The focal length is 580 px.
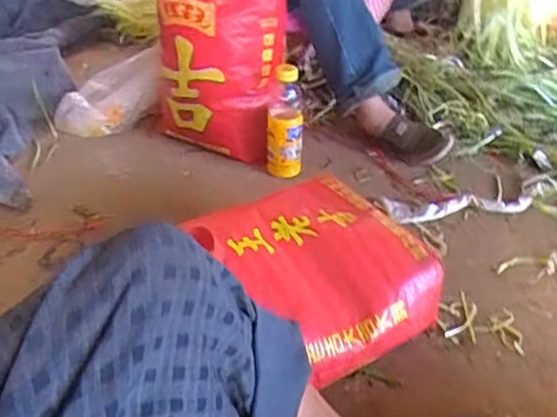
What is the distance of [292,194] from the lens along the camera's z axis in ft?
2.89

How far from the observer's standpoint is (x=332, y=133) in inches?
52.62

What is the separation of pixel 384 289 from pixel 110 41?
1350 millimetres

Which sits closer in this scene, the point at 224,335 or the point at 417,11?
the point at 224,335

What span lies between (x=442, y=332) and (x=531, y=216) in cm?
37.5

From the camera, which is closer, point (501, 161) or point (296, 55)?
point (501, 161)

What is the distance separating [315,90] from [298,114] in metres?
0.43

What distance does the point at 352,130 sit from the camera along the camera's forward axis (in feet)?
4.24

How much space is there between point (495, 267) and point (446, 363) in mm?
230

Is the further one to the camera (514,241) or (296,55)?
(296,55)

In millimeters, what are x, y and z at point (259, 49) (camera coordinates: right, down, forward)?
(-36, -302, 1113)

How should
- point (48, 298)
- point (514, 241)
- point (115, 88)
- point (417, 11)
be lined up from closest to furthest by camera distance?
1. point (48, 298)
2. point (514, 241)
3. point (115, 88)
4. point (417, 11)

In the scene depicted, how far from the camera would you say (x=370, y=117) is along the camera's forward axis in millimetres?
1212

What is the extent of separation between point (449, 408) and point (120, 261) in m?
0.55

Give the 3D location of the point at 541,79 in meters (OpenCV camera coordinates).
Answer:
(0.619, -0.304, 1.358)

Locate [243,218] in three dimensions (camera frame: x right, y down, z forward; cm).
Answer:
(-4.9, 1.4, 81.4)

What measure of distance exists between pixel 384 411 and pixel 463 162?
66.3cm

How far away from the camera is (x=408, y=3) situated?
1641 millimetres

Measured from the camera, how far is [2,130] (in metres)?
1.25

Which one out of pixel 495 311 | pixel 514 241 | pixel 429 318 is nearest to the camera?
pixel 429 318

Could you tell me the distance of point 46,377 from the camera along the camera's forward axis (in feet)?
1.13

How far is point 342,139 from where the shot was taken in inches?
51.82

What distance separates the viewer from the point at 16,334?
13.83 inches
